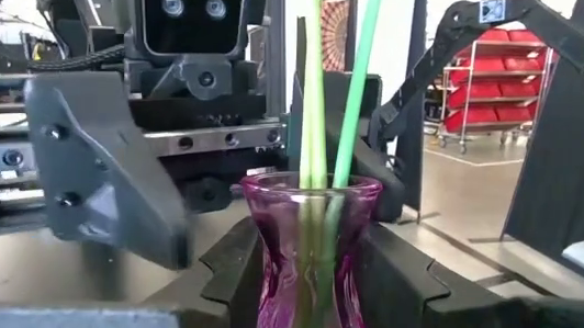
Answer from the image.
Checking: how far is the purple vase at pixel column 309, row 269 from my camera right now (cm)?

That's 8.5 centimeters.

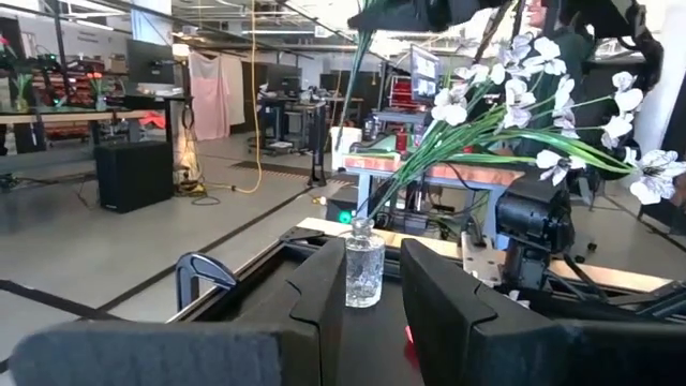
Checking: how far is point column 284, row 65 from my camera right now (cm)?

That's 498.6 centimeters.

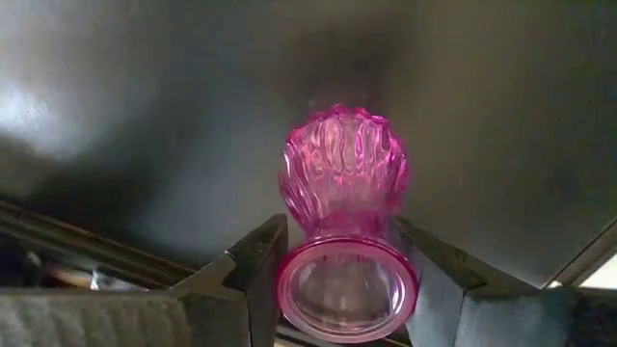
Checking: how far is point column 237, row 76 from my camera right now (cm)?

That's 16.3 centimeters.

